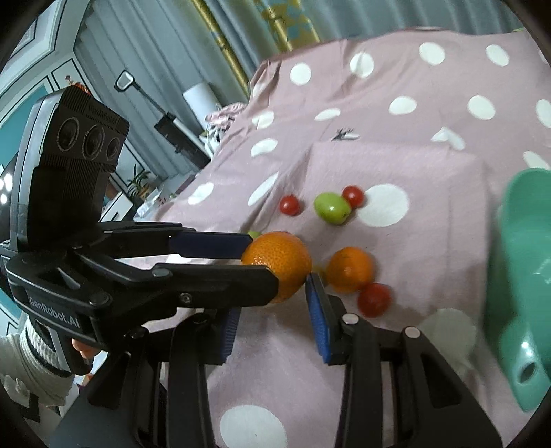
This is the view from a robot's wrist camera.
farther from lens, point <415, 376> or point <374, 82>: point <374, 82>
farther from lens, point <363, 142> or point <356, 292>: point <363, 142>
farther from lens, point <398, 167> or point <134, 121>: point <134, 121>
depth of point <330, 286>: 195mm
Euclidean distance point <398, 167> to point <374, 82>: 333mm
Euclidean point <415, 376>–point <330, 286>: 154mm
